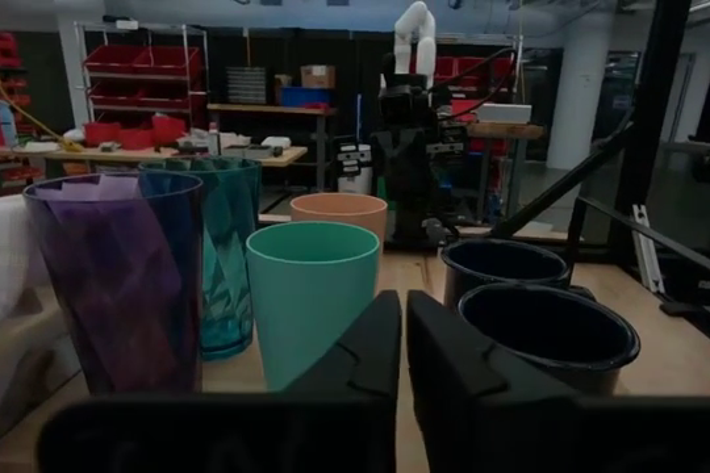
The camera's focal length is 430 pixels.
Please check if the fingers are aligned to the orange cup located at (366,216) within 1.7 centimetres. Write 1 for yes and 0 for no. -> 0
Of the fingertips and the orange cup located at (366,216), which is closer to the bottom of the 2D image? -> The fingertips are closer to the bottom edge than the orange cup located at (366,216).
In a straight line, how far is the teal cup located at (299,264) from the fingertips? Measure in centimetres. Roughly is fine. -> 12 centimetres away.
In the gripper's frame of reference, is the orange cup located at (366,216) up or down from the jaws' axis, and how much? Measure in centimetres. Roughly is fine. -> It's 4 centimetres down.
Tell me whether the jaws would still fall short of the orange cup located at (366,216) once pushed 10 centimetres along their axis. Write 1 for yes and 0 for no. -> 1
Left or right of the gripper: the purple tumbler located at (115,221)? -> Should be left.
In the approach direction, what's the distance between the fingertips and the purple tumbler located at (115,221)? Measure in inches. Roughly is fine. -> About 4 inches.
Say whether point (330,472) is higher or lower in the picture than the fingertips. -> In the picture, point (330,472) appears lower than the fingertips.
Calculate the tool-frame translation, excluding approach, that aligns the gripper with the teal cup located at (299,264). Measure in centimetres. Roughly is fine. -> Shift 5 centimetres left and 3 centimetres down.
